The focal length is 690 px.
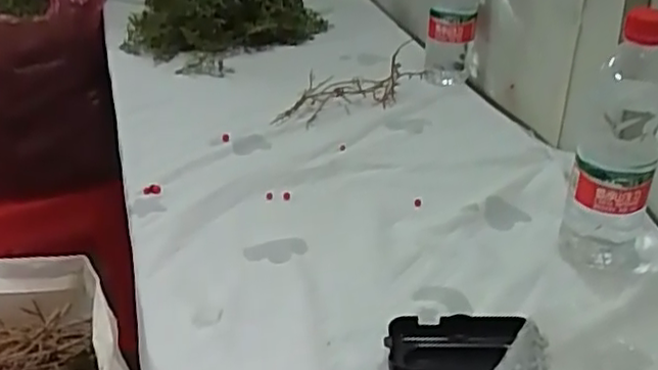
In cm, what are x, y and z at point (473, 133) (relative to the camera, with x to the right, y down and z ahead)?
(16.8, -6.0, 80.8)

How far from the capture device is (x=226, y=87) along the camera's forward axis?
0.98m

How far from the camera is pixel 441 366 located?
1.618 feet

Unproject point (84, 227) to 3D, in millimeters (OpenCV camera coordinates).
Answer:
(-447, 78, 1271)

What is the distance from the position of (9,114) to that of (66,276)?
0.62 metres

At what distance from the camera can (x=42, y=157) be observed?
119.7 centimetres

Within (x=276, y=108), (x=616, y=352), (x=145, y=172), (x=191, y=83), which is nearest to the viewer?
(x=616, y=352)

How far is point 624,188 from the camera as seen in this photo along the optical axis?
553 millimetres

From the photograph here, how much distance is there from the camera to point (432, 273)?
0.59 metres

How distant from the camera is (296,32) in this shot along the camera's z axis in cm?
108.6

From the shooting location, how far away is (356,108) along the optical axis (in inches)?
34.80

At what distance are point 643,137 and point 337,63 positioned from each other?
1.907ft

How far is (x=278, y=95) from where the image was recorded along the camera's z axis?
35.67 inches

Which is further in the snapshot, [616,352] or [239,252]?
[239,252]

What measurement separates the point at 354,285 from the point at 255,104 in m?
0.39

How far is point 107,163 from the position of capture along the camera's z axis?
1222 millimetres

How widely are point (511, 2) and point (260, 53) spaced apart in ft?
1.25

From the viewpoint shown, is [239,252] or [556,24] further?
[556,24]

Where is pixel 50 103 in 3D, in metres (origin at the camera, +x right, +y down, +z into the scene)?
(-0.458, -0.134, 1.146)

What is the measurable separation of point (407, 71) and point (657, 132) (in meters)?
0.41

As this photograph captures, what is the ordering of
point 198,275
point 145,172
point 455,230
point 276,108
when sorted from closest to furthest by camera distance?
point 198,275 < point 455,230 < point 145,172 < point 276,108

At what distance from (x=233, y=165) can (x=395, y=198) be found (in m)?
0.20

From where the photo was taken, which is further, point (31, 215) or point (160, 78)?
point (31, 215)
